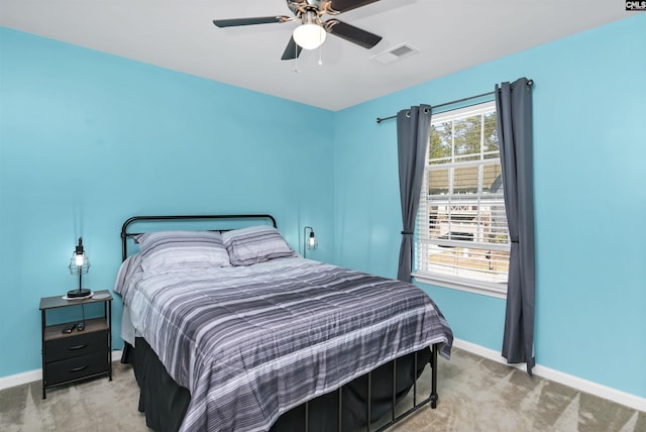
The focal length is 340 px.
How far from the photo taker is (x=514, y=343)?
2.81 m

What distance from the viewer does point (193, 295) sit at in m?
2.03

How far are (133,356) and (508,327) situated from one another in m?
3.10

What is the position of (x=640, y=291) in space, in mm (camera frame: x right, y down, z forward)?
(2224, 527, 2350)

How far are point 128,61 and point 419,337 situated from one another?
3382 mm

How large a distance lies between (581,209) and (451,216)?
1.12 m

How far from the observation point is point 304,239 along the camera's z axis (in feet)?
14.5

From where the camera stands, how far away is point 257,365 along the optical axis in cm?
147

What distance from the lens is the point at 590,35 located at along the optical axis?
8.36 feet

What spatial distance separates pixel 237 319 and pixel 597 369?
8.89 ft

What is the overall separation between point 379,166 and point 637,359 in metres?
2.86

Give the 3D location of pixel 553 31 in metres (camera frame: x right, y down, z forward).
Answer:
(1.78, -1.42, 2.58)

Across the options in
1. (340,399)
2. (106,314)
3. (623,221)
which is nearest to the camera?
(340,399)

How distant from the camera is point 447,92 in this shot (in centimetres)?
345

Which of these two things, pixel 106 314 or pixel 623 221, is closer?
pixel 623 221

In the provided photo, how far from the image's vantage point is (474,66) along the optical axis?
3.22 meters

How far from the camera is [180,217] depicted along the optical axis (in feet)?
11.0

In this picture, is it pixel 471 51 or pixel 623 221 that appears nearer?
pixel 623 221

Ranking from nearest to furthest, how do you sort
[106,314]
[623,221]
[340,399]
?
[340,399], [623,221], [106,314]

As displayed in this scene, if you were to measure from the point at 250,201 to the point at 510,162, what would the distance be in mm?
2676

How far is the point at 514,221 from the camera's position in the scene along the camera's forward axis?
2.84m

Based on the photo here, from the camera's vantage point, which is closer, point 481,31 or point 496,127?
point 481,31

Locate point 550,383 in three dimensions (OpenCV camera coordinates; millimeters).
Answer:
(1808, 1327, 2664)
